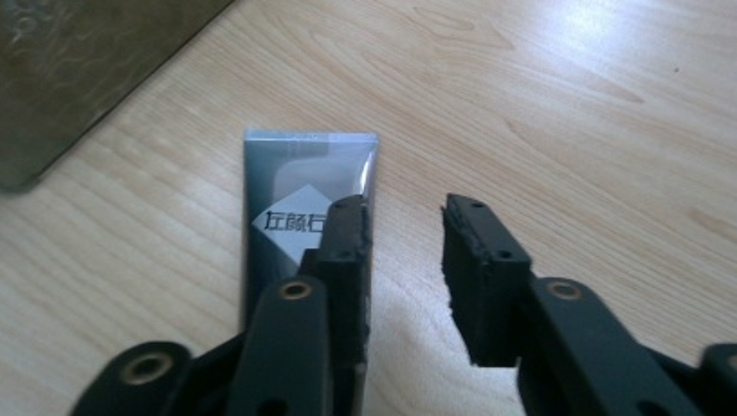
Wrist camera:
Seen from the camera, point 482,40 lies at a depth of 0.214 m.
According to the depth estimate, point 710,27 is 0.220 m from the camera.
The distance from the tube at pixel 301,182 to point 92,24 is 0.115 m.
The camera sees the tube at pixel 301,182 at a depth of 0.154 m.
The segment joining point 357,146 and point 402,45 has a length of 0.083 m.
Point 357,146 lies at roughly 0.162 m from the camera.
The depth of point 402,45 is 0.212 m.
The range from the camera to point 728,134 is 0.191 m.
